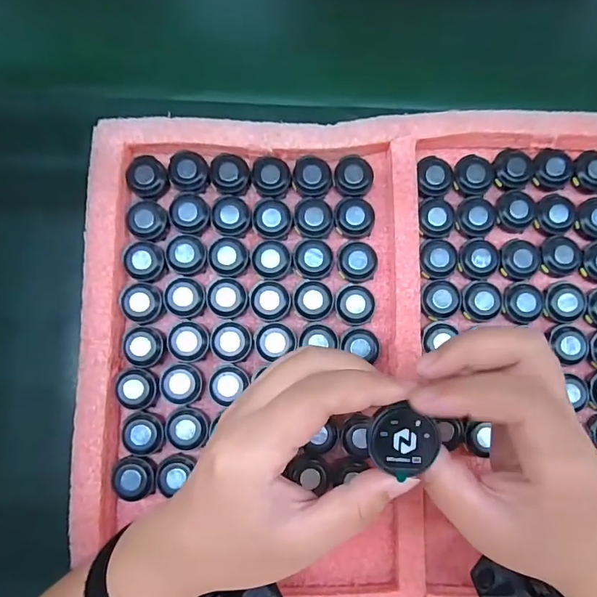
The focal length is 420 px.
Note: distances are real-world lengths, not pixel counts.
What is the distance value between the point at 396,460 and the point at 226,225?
21.7 centimetres

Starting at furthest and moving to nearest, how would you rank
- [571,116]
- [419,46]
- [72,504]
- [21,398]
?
1. [419,46]
2. [21,398]
3. [571,116]
4. [72,504]

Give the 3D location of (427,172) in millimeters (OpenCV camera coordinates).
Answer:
(98, -93, 318)

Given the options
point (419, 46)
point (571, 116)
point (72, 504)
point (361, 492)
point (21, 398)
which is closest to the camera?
point (361, 492)

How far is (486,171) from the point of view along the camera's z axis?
314 millimetres

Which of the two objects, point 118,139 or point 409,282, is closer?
point 409,282

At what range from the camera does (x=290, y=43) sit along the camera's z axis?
3.708 ft

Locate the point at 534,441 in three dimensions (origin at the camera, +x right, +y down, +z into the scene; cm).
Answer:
(8.5, 5.2, 14.0)

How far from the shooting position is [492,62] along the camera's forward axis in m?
1.095

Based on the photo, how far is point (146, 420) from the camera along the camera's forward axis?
30.0 cm

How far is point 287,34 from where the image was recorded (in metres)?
1.118

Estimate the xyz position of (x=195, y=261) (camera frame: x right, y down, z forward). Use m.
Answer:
(-0.073, -0.026, 0.319)

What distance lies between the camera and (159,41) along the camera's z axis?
1.024 meters

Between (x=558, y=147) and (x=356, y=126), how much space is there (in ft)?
0.516

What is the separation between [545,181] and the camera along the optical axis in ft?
1.023

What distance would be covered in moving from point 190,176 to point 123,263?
8.0cm

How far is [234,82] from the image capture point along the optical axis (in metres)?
1.142

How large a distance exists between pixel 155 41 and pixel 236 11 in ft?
0.649

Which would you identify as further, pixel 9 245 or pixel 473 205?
pixel 9 245

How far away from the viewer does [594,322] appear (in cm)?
29.0

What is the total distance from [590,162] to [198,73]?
3.318ft

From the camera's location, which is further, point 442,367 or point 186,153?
point 186,153

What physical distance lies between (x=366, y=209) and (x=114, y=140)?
19.1 cm
